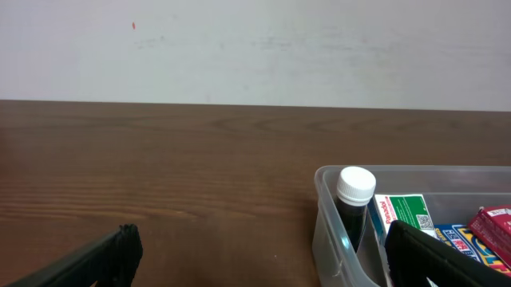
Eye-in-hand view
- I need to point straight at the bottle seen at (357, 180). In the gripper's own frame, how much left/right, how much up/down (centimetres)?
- right by 8 cm and down by 5 cm
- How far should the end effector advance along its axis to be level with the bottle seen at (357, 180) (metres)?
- ~0.11 m
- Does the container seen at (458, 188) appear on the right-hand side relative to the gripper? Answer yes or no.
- yes
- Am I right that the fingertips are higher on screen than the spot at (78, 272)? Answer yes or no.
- yes
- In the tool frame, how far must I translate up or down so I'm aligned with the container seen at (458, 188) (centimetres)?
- down by 9 cm
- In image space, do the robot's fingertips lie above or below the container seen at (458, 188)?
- below
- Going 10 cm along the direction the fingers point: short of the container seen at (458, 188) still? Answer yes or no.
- yes
